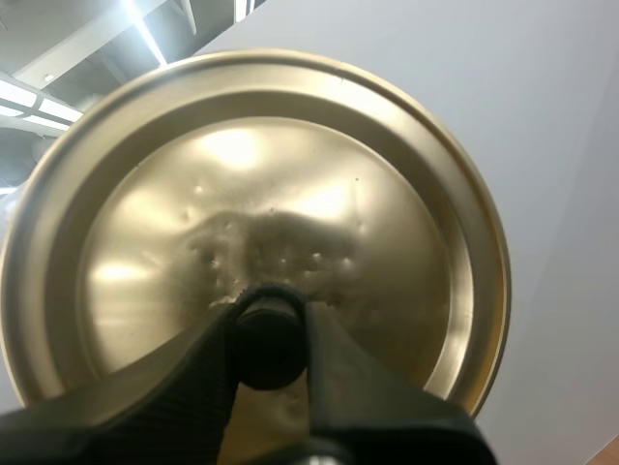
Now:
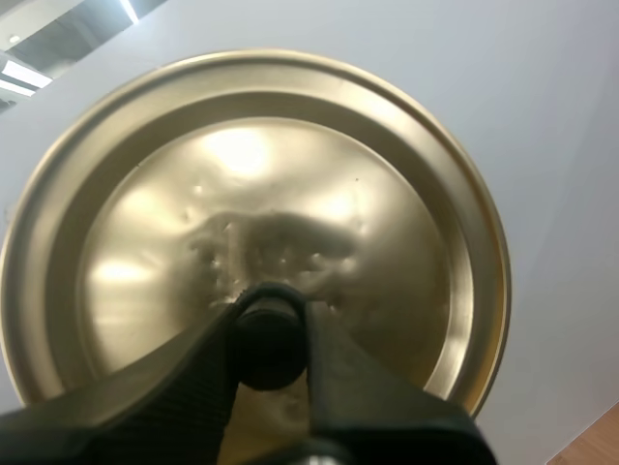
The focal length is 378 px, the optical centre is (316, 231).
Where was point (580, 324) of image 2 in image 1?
[590, 331]
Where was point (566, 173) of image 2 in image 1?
[566, 185]
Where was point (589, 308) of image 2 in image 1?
[598, 315]
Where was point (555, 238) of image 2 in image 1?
[559, 248]
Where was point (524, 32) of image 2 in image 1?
[516, 57]
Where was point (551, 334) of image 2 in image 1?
[561, 342]
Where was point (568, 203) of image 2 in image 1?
[569, 214]
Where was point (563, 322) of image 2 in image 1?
[572, 329]
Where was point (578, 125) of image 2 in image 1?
[575, 139]
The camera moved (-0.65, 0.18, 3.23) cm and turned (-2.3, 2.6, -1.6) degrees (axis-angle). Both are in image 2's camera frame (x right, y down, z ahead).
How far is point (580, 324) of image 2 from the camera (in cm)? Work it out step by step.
Same point in image 1: (590, 331)
Lens distortion: small
Without the rotation = (590, 331) rotated by (2.3, -2.6, 1.6) degrees = (560, 319)
Shift in x = 560 - 580 = -20 px
Pixels from centre = 560 - 316 = 244 px
Depth = (focal length * move right - pixels from centre * move ahead) / shift = (378 * (-0.65) - 244 * 3.23) / (-20) = (-245.7 - 788.12) / (-20) = -1033.82 / (-20) = 51.7 cm
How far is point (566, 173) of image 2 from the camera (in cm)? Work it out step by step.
Same point in image 1: (566, 185)
Lens distortion: small
Without the rotation = (566, 185) rotated by (2.3, -2.6, 1.6) degrees = (545, 178)
Shift in x = 545 - 566 = -21 px
Pixels from centre = 545 - 316 = 229 px
Depth = (focal length * move right - pixels from centre * move ahead) / shift = (378 * (-0.65) - 229 * 3.23) / (-21) = (-245.7 - 739.67) / (-21) = -985.37 / (-21) = 46.9 cm
